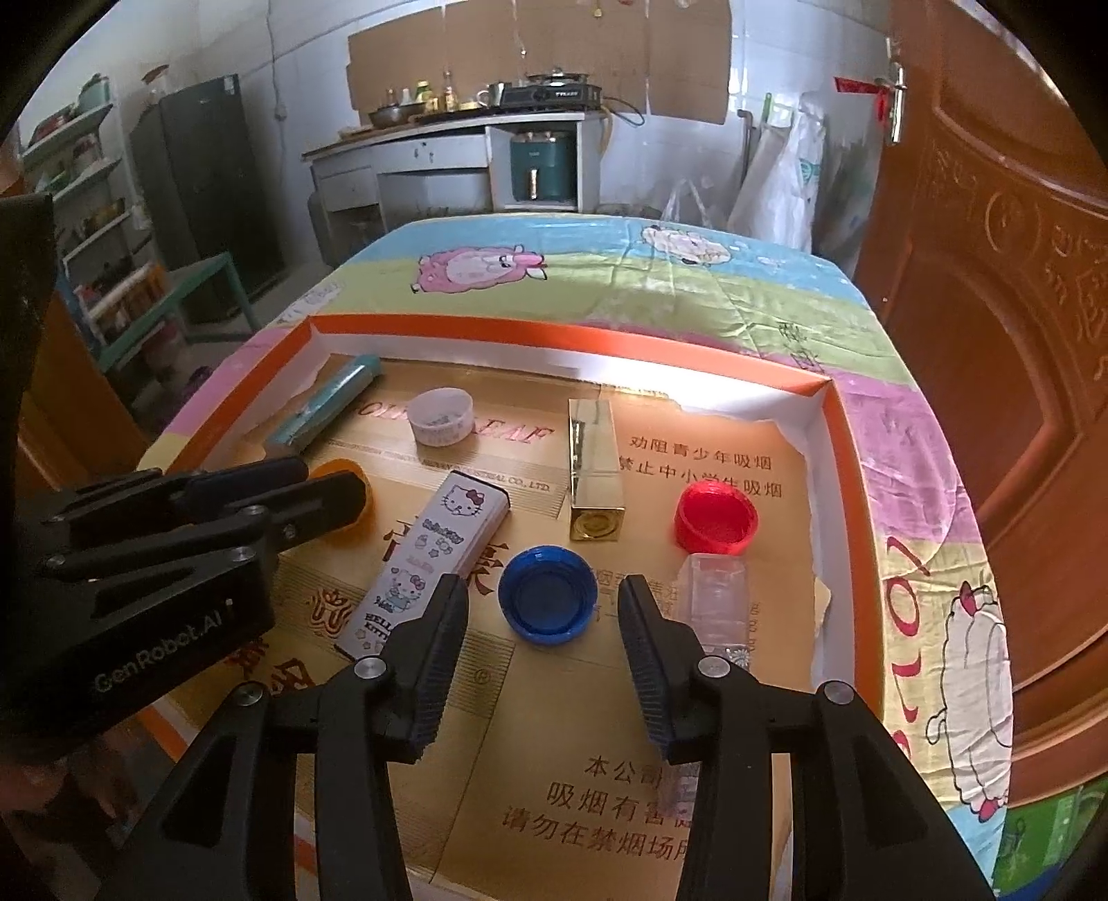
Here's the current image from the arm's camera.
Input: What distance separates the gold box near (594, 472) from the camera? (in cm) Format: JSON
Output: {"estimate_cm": 14.9}
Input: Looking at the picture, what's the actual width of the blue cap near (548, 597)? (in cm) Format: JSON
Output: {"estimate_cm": 3.0}
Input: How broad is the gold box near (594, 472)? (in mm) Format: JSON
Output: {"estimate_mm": 18}
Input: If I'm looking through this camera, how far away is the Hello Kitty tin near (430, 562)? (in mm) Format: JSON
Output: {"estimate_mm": 135}
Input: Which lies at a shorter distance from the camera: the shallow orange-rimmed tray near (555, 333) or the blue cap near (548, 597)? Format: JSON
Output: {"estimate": "blue cap"}
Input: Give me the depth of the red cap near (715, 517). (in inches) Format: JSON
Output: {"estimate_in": 5.8}
